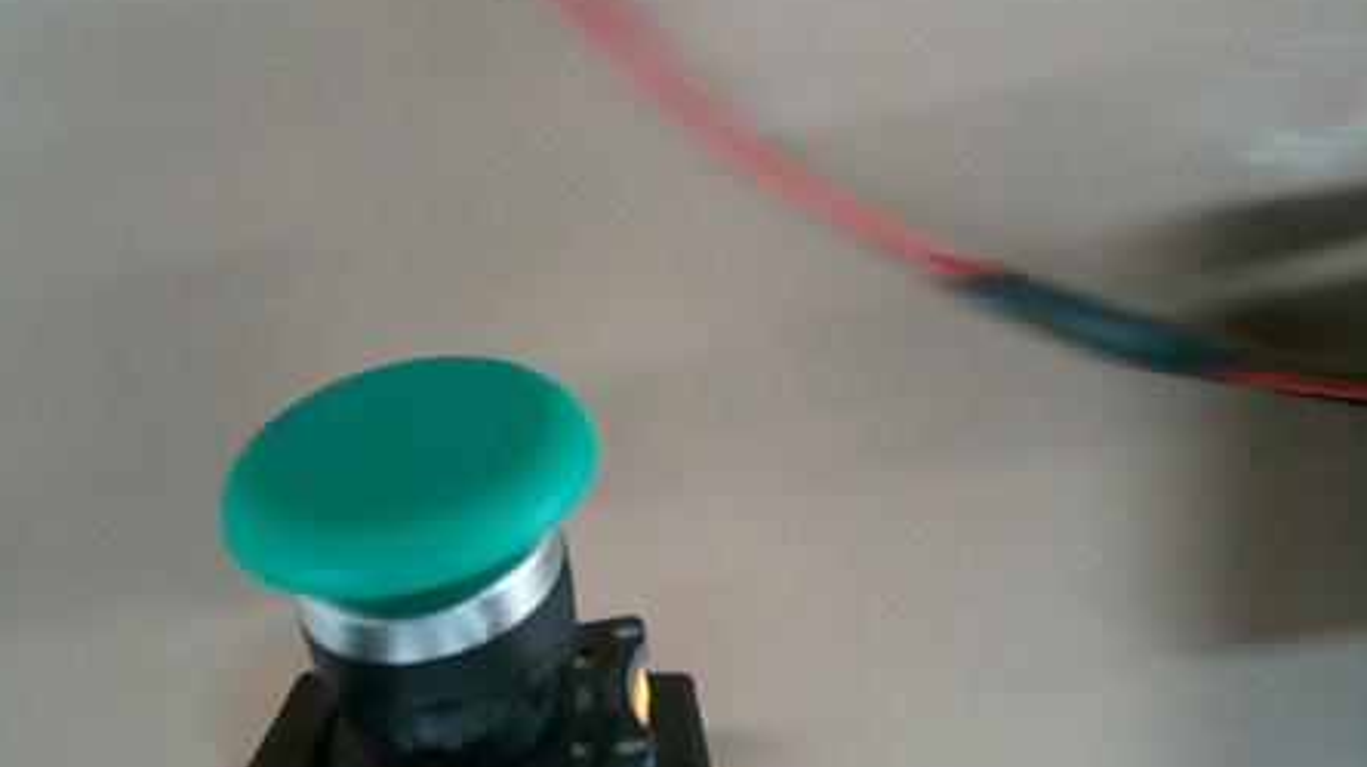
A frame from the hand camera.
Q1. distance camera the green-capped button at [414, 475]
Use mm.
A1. 117 millimetres

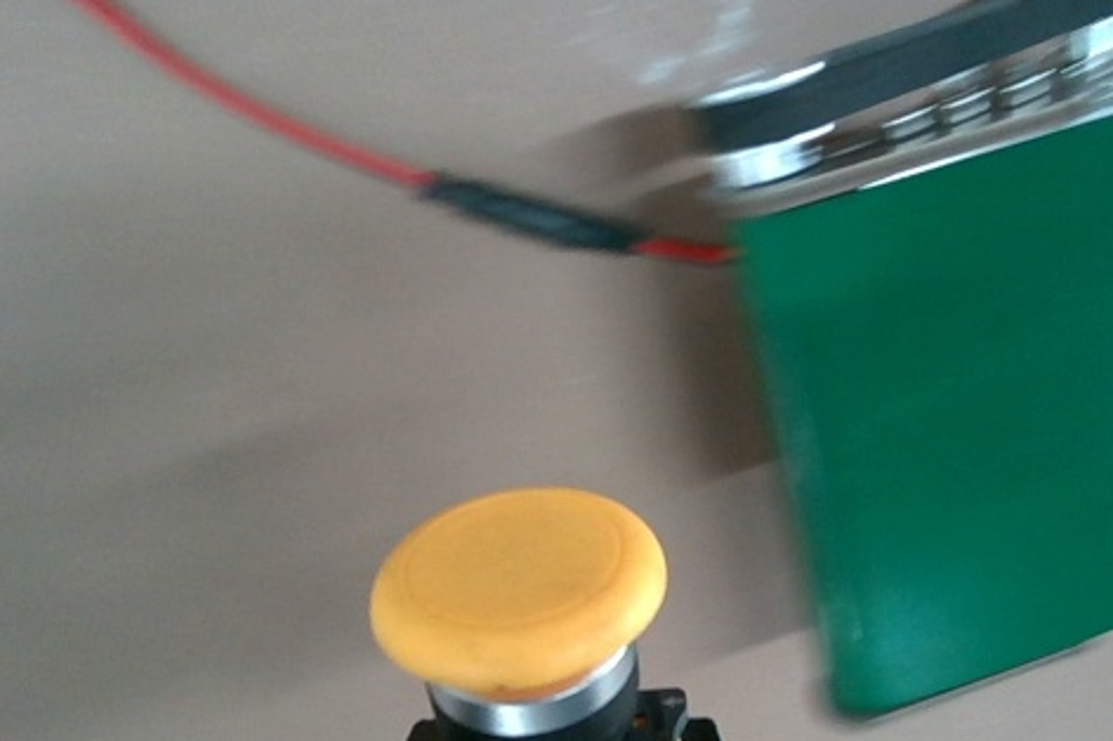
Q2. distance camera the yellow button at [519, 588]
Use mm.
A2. 119 millimetres

